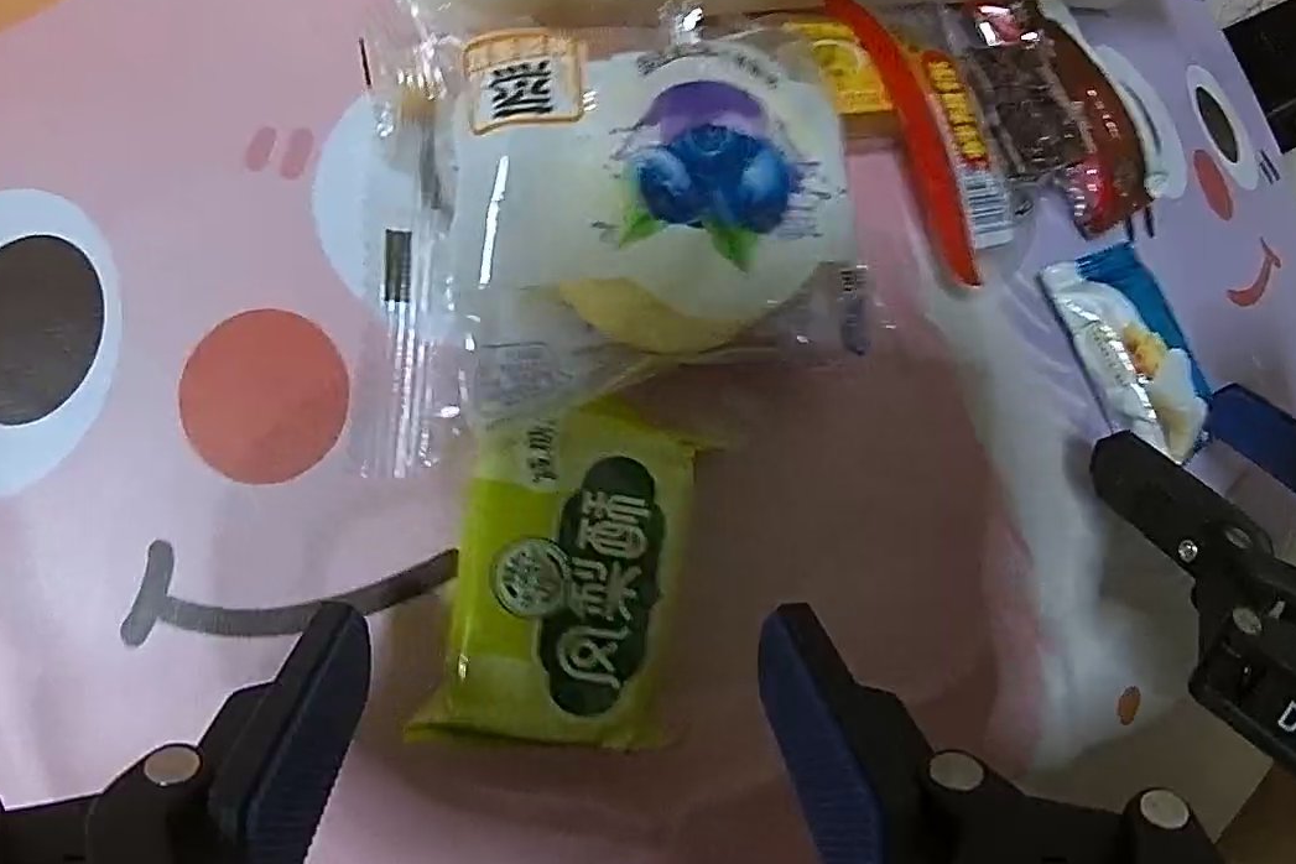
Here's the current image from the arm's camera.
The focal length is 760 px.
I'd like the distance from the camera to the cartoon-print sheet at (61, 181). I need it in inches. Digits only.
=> 5.4
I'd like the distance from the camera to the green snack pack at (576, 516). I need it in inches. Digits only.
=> 5.1
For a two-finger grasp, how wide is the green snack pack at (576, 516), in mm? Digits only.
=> 38
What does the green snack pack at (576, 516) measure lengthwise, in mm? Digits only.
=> 58
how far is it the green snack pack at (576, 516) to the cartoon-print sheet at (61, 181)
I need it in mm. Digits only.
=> 132
